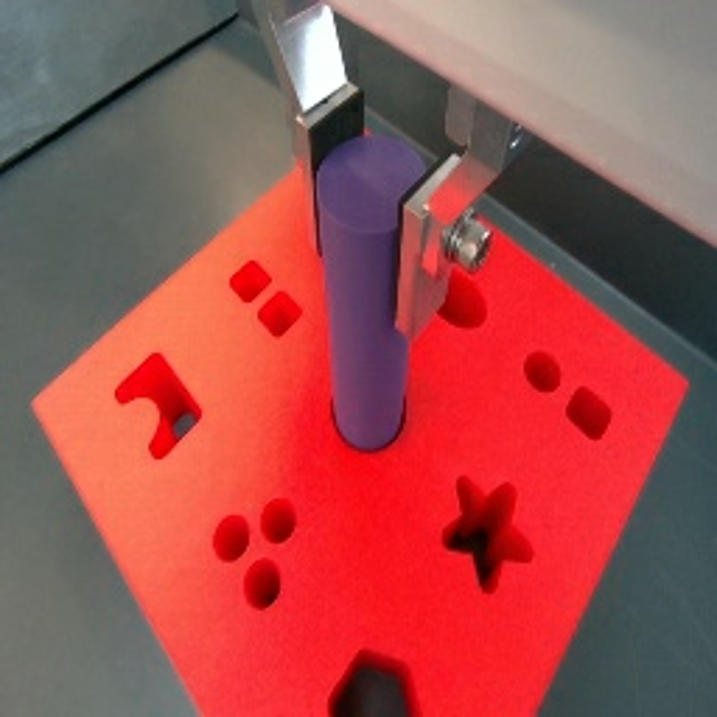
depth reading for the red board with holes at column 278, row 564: 17.8 cm
